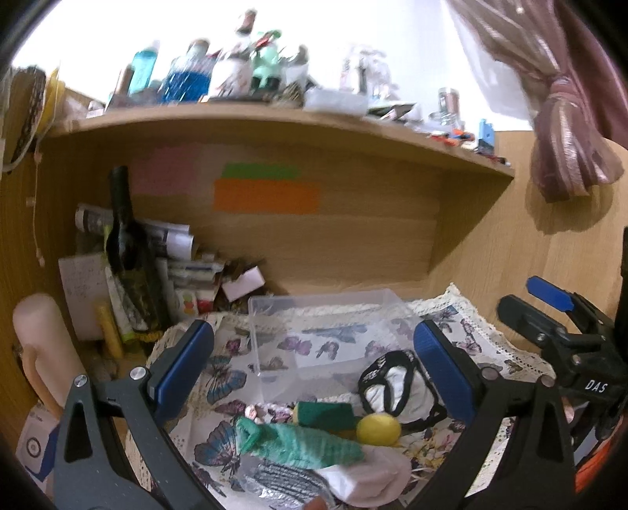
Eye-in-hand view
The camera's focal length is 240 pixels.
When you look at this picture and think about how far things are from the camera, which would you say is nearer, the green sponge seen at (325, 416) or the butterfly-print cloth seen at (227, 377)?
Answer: The green sponge, I think.
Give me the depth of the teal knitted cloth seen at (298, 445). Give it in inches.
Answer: Somewhere near 6.2 inches.
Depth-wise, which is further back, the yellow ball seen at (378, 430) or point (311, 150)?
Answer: It would be point (311, 150).
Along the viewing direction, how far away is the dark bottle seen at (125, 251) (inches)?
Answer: I'd say 9.3 inches.
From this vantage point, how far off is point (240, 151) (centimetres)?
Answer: 39.8 centimetres or so.
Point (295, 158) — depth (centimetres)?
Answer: About 43.1 centimetres.
